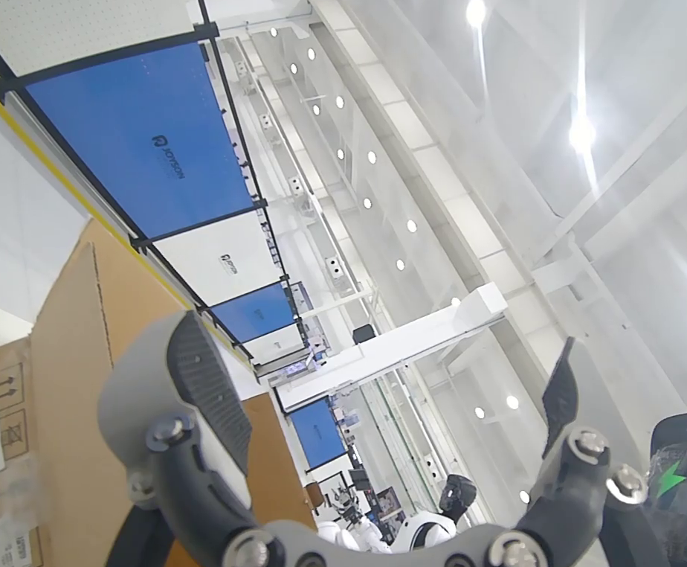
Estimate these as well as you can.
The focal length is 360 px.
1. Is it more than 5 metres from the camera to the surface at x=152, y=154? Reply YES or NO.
NO
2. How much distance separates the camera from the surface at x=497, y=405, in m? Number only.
6.68
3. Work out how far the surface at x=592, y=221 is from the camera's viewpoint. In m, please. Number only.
4.69
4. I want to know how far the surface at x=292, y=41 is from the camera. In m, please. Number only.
9.21
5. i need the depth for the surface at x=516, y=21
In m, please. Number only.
4.79
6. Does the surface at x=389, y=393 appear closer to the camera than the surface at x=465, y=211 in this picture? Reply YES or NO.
NO
